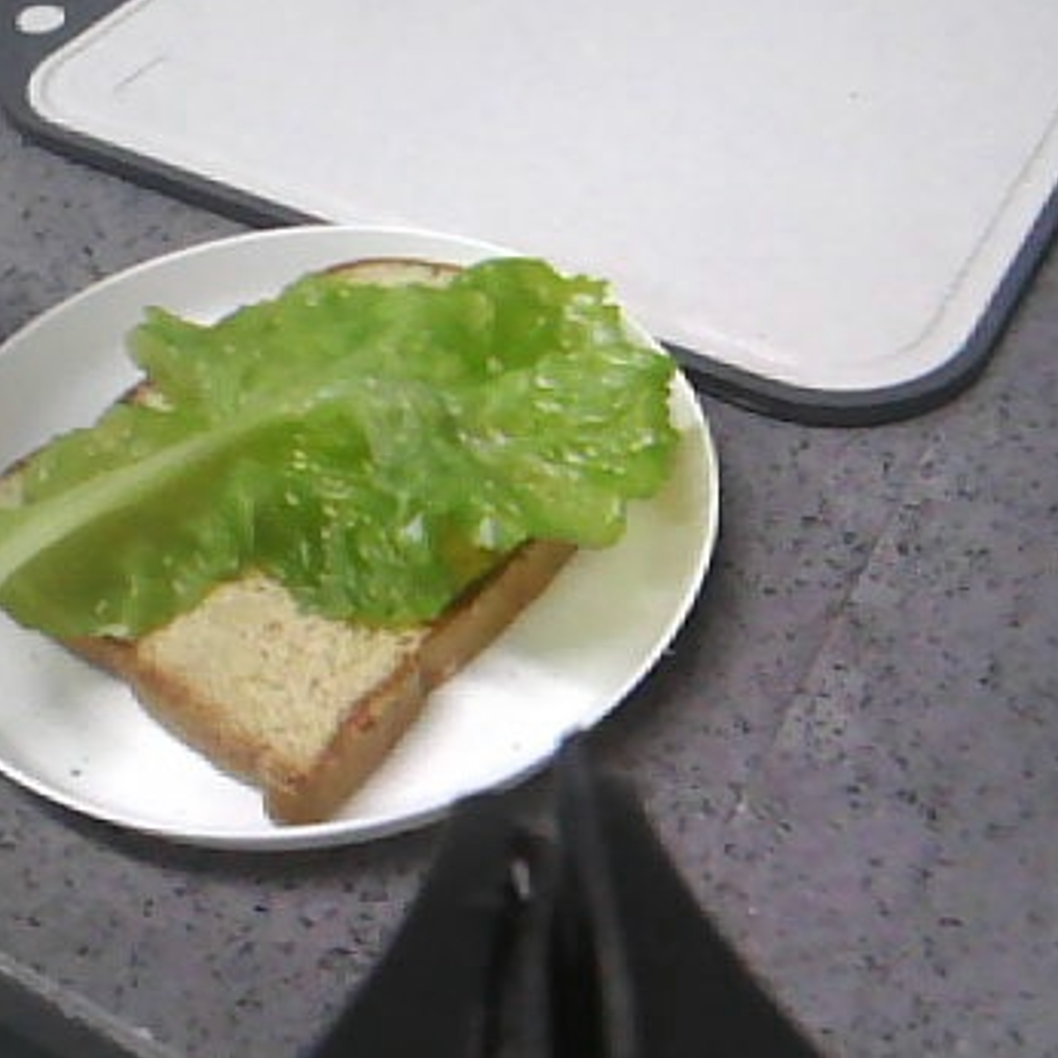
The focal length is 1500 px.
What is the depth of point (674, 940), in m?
0.088
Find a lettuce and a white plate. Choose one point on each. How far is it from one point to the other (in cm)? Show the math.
Lettuce: pixel (356, 441), depth ≈ 31.5 cm
White plate: pixel (16, 695), depth ≈ 31.8 cm
Difference in the image plane ≈ 8.9 cm
Depth difference = 31.8 − 31.5 = 0.3 cm
Distance = √(difference in the image plane² + depth difference²) = √(8.9² + 0.3²) = 8.9 cm
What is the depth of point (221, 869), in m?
0.295
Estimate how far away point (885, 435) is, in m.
0.372
